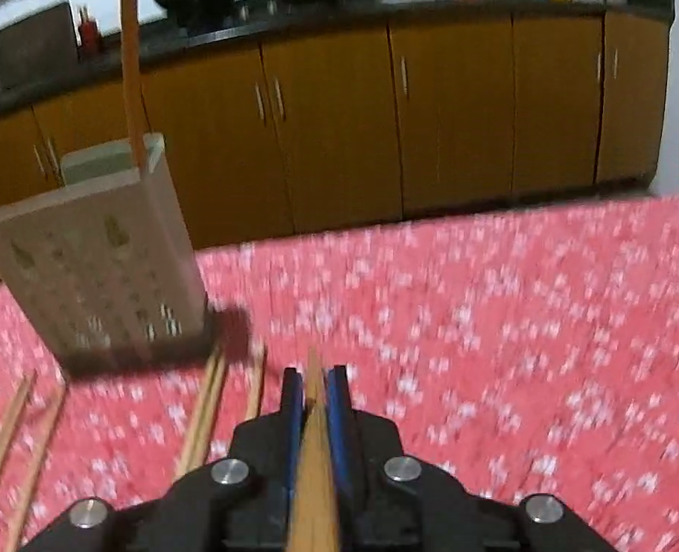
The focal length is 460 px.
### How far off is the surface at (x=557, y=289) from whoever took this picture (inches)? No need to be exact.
13 inches

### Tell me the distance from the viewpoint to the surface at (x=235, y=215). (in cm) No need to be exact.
150 centimetres

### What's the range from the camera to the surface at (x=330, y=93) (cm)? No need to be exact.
131 centimetres

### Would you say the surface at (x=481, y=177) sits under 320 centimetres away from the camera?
yes

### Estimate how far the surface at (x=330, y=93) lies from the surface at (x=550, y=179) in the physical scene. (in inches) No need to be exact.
35 inches

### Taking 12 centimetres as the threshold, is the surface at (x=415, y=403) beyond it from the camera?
yes

